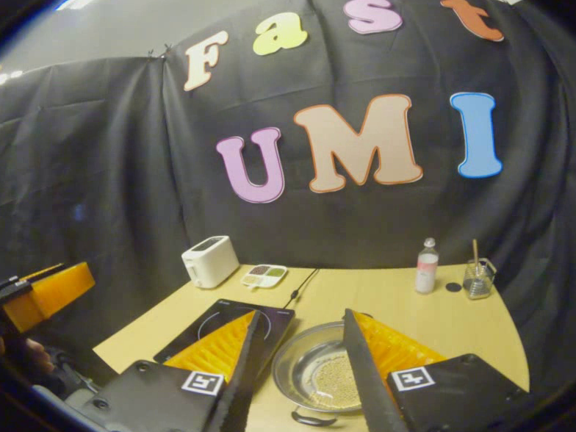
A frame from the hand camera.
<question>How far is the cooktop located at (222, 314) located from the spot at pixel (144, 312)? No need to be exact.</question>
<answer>approx 0.62m</answer>
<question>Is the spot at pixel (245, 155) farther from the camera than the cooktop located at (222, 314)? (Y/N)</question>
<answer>Y</answer>
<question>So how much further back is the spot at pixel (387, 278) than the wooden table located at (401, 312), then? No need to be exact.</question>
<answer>About 0.19m further away.</answer>
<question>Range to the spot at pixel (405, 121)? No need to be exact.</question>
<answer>Estimated at 0.59m.</answer>
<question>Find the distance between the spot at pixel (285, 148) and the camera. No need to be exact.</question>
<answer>Looks like 0.77m.</answer>
